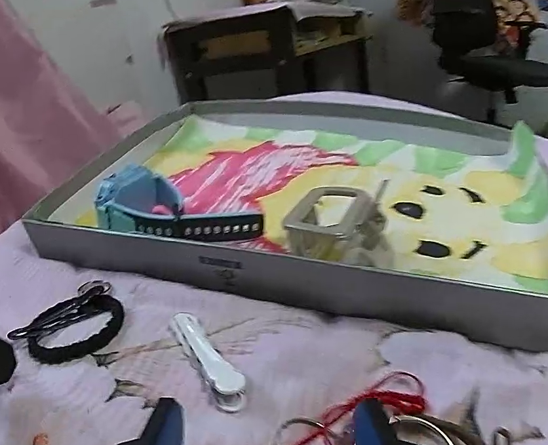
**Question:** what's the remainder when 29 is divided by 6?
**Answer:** It's 5

**Question:** depth of the spot at pixel (207, 358)
[centimeters] Write numbers in words.
**Answer:** Sixteen centimetres.

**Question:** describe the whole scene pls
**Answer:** A shallow grey-rimmed tray with a colourful cartoon-style lining sits on a pale patterned cloth, holding a blue strap-like item and a translucent piece. Small items lie in front of it, including a black loop, a slim white object and some tangled red thread. A dark piece of furniture and a black chair are blurred in the background.

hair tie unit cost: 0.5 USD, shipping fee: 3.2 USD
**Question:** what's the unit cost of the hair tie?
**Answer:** The hair tie costs 0.5 USD per unit.

**Question:** How much more distant from the viewpoint is the black office chair at pixel (478, 34) than the grey box at pixel (301, 283) (centimeters)? Write numbers in words.
**Answer:** One hundred thirty-six centimetres.

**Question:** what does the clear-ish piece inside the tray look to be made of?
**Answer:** Translucent plastic

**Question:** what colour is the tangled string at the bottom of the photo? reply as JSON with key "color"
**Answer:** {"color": "red"}

